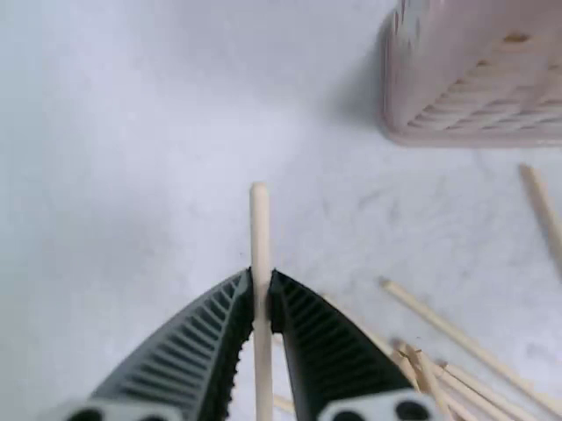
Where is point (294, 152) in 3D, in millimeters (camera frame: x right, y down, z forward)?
(7, -32, 215)

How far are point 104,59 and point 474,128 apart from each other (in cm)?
20.1

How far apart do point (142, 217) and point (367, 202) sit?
126 millimetres

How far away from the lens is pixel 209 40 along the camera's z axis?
217 mm

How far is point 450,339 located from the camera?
0.687ft

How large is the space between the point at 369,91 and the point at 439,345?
13.9 centimetres

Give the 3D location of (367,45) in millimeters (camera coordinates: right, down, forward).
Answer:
(45, -87, 208)

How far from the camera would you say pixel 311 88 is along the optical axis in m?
0.213

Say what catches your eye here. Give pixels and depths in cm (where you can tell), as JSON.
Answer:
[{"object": "loose chopsticks", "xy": [457, 337], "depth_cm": 20.9}, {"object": "white table", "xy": [133, 132], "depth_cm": 22.4}, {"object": "basket", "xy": [474, 79]}, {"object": "single wooden chopstick", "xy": [261, 224]}]

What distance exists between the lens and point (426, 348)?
0.692 ft

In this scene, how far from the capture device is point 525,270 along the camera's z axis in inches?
8.07

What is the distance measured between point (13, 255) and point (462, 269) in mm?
255

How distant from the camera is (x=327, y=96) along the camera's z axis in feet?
0.695

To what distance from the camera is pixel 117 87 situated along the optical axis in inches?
8.82

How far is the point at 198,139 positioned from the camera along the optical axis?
0.220 m
